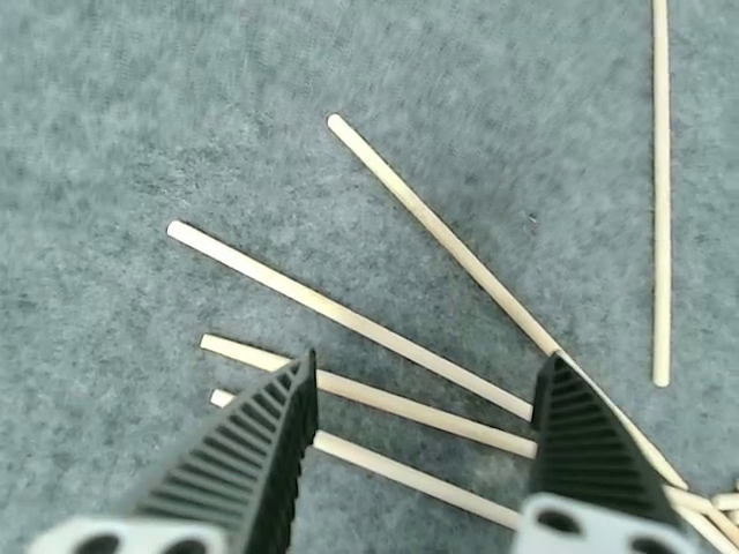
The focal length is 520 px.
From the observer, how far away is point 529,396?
0.18 meters

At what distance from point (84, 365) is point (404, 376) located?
0.10 metres

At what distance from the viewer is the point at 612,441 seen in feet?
0.34

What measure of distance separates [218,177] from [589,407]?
13.2cm

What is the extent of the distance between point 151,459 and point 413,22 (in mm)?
178

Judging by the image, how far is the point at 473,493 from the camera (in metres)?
0.17

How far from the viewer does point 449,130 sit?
0.19 meters

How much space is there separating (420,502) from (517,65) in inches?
6.48

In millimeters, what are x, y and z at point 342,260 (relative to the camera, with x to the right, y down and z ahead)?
(-9, -7, 178)

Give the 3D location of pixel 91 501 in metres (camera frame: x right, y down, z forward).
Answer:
(-0.082, 0.065, 0.154)

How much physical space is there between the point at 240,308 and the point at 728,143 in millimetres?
207

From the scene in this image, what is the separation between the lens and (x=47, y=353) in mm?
158

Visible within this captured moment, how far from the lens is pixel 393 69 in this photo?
0.633 ft

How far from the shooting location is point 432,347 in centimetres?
17.8

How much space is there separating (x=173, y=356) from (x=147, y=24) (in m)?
0.11

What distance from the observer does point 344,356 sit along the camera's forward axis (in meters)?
0.17

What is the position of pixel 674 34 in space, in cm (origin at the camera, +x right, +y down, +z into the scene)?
(12.9, -10.4, 22.0)

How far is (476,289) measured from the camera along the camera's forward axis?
0.606 feet
